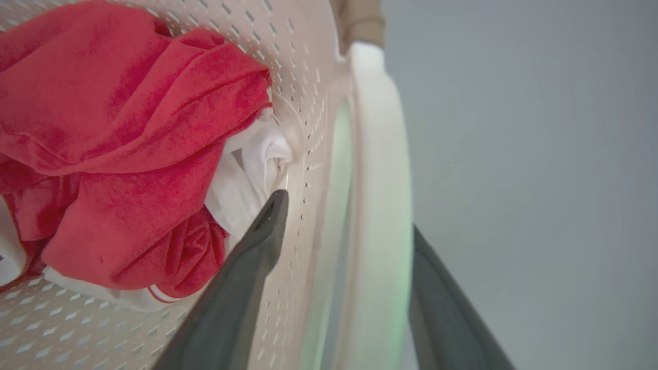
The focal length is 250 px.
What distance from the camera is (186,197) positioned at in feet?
0.522

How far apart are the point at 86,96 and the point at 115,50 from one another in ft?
0.108

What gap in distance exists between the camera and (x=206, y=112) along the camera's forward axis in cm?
15.5

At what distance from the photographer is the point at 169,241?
0.562ft

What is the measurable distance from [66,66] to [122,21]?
0.042m

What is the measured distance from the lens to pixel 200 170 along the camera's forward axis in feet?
0.530

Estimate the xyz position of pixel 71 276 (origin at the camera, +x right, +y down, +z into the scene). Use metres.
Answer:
(-0.168, 0.062, 0.159)

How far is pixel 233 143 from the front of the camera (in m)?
0.176

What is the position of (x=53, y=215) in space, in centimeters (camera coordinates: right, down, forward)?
(-17.2, 2.1, 15.3)

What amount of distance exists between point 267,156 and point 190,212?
0.204 ft

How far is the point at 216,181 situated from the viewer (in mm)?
180

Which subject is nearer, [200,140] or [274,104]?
[200,140]

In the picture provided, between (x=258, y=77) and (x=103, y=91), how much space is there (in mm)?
90

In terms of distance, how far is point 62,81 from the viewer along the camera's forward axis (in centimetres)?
14.0

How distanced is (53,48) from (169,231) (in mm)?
127

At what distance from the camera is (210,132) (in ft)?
0.510

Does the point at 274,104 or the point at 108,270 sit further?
the point at 274,104

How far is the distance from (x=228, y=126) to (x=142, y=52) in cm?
6.6

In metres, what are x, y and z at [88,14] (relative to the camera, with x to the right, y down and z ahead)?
(-0.147, -0.103, 0.147)

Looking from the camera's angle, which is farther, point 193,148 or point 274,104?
point 274,104

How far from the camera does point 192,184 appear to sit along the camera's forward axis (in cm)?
16.0
